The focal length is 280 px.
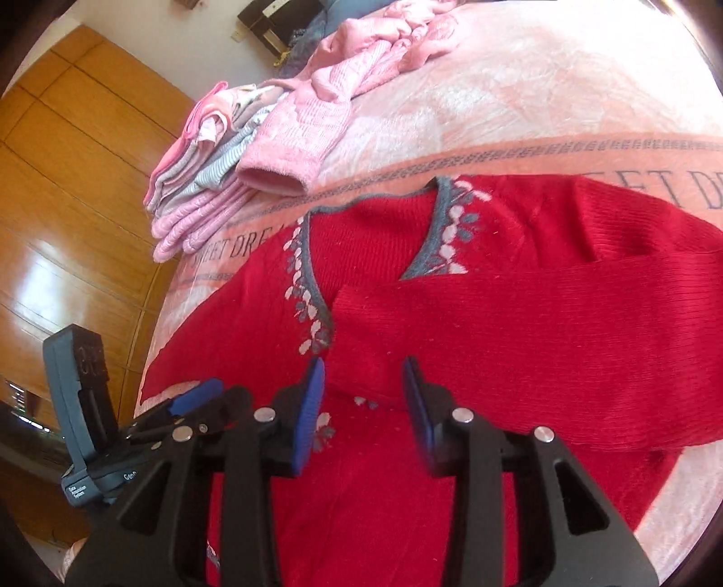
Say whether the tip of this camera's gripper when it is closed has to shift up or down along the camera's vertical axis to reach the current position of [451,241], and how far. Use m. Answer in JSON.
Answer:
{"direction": "up", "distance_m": 0.074}

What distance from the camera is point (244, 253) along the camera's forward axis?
1.272 feet

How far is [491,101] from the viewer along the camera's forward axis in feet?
0.748

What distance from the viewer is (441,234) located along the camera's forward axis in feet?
0.619

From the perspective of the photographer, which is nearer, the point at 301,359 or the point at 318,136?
the point at 301,359

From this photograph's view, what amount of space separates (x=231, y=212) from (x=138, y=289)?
1369mm

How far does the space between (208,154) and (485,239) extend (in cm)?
45.8

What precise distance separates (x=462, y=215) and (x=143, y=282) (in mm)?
1804

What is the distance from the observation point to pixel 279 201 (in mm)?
382

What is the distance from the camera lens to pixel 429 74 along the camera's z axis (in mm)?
323

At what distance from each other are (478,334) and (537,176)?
13.1cm

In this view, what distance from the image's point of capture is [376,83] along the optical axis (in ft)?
1.276

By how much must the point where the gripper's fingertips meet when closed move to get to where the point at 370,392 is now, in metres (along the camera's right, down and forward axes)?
(0.003, 0.025, 0.040)

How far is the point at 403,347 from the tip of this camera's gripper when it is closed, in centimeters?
4.6

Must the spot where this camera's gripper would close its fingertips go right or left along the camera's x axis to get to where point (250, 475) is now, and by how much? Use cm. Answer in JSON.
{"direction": "left", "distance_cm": 2.9}

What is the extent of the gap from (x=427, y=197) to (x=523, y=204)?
7.6cm

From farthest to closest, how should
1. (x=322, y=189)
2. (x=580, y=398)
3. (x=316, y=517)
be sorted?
(x=322, y=189), (x=316, y=517), (x=580, y=398)

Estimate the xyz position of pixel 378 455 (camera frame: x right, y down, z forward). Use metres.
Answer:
(0.010, 0.099, 0.152)

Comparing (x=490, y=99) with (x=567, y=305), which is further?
(x=490, y=99)

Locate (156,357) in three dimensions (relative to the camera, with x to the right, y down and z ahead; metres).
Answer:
(-0.477, 0.143, 0.496)

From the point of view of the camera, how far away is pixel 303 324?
24.0 centimetres

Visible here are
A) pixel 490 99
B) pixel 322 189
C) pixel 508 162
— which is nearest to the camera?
pixel 508 162

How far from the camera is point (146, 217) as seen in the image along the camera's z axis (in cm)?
130.1

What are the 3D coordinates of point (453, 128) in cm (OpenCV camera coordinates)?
(9.4, -17.5, 24.2)

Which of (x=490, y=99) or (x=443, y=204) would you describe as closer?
(x=443, y=204)

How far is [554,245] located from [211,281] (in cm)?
46.9

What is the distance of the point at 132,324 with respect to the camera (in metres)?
1.225
